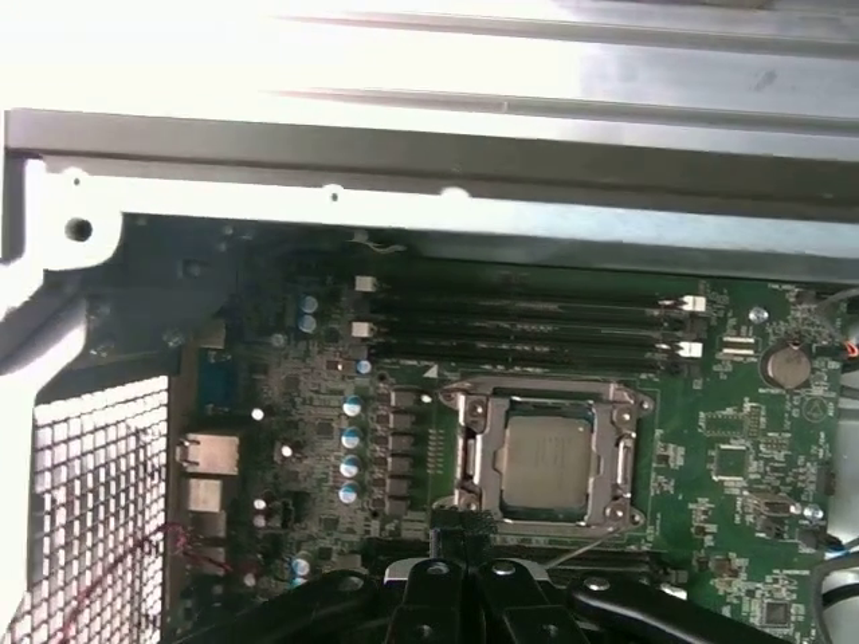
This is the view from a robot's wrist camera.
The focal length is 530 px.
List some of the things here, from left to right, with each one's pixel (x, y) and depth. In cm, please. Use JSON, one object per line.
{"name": "blue silver capacitor", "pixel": [301, 564], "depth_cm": 25.3}
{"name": "blue silver capacitor", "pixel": [308, 324], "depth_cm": 24.8}
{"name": "blue silver capacitor", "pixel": [309, 303], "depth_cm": 24.8}
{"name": "blue silver capacitor", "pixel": [348, 494], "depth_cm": 25.0}
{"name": "blue silver capacitor", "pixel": [349, 467], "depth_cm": 25.0}
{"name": "blue silver capacitor", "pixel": [350, 438], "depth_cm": 24.8}
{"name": "blue silver capacitor", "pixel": [352, 405], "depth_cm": 24.8}
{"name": "black RAM slot", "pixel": [410, 289], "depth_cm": 25.5}
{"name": "black RAM slot", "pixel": [503, 358], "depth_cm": 25.5}
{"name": "black RAM slot", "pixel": [509, 310], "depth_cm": 25.5}
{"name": "black RAM slot", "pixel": [580, 352], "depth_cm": 25.5}
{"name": "black RAM slot", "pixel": [640, 566], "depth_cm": 25.6}
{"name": "black RAM slot", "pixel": [657, 329], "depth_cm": 25.3}
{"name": "green computer motherboard", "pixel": [687, 424], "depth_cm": 25.9}

